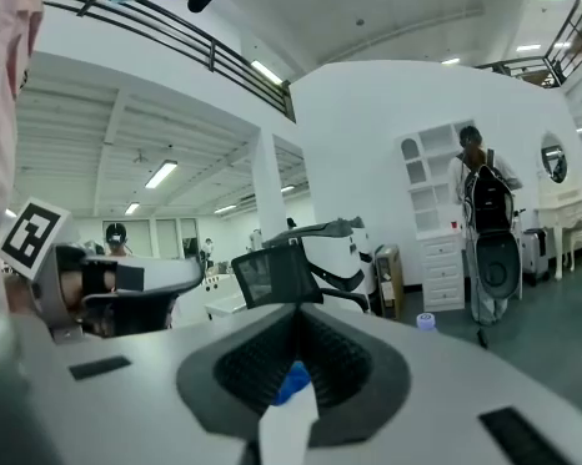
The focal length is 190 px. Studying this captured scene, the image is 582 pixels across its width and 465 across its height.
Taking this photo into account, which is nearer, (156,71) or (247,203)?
(156,71)

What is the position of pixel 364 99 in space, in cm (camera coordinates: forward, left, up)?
(205.6, -98.6, 179.4)

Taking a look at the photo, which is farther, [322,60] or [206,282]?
[322,60]

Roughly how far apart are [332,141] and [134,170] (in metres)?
3.277

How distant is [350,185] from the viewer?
234.1cm

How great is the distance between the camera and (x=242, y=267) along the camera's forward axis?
1.020 metres

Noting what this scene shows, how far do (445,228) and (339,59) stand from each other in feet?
18.978

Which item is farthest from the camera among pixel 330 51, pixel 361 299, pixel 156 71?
pixel 330 51

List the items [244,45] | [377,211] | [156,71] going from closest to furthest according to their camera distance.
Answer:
[156,71]
[377,211]
[244,45]

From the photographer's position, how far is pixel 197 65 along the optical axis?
1.375 meters

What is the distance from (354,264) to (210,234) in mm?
5611

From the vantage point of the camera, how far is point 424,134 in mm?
1599

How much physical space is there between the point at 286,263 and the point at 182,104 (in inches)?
66.53

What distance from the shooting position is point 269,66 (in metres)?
4.349

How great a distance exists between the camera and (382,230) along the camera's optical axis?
2.178 m

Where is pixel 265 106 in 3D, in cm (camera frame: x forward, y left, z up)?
(213.0, 35.2, 164.4)

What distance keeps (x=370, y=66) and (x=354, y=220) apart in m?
2.234

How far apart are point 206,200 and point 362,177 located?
15.394 ft

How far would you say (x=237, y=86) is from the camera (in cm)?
179.7

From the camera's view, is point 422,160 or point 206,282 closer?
point 422,160

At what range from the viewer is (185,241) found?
18.582 feet

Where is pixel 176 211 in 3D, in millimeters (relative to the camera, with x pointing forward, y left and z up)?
(5480, 3650, 612)

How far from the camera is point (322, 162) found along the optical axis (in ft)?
8.295
